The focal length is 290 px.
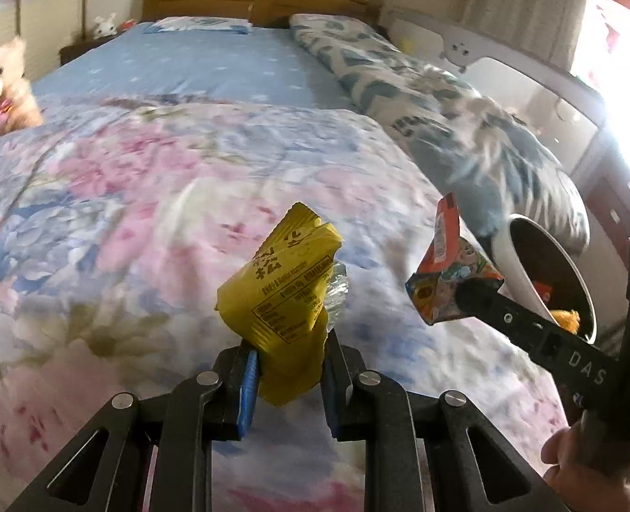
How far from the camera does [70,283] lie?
0.436ft

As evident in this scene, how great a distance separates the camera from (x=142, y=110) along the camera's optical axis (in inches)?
11.32

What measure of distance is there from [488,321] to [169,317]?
17.2 centimetres

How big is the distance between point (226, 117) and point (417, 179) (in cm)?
24.2

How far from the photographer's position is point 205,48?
872 millimetres

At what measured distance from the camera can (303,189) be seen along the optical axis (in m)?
0.25

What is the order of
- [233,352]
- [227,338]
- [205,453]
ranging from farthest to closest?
[227,338] > [233,352] > [205,453]

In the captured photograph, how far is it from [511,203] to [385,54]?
109.8 centimetres

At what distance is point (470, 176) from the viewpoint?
368 millimetres

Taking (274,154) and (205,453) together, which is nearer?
(205,453)

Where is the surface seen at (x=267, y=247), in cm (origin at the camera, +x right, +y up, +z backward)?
(-1.7, 0.3, -10.1)

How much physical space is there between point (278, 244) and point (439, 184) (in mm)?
342

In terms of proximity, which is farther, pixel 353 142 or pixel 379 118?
pixel 379 118

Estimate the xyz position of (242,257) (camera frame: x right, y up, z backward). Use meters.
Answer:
(-0.047, -0.001, -0.183)

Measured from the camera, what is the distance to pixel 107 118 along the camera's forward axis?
26.3cm

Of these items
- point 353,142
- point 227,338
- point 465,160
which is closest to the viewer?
point 227,338

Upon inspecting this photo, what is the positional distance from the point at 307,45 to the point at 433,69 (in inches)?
24.53

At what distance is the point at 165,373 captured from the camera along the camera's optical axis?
122 mm

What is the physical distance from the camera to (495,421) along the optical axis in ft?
0.47

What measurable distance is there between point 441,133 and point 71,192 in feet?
1.63

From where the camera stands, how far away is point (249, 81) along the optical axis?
0.65 meters

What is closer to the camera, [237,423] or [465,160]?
[237,423]

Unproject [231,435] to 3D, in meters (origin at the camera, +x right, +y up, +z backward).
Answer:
(-0.021, -0.048, -0.063)
